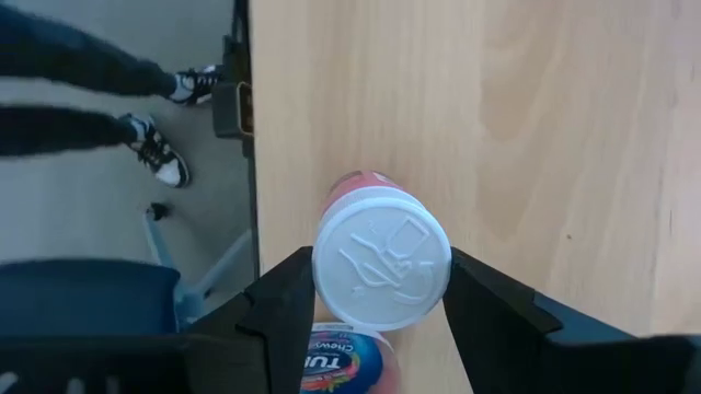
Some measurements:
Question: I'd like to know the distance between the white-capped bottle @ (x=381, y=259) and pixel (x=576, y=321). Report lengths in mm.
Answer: about 47 mm

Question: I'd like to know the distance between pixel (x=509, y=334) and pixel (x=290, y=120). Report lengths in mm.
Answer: about 148 mm

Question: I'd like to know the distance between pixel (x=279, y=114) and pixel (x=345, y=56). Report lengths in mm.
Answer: about 45 mm

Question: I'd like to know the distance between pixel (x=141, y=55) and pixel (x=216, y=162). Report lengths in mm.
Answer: about 476 mm

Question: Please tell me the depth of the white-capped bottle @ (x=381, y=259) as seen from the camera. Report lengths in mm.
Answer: about 96 mm

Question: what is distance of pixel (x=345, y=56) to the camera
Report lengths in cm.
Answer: about 17.5 cm

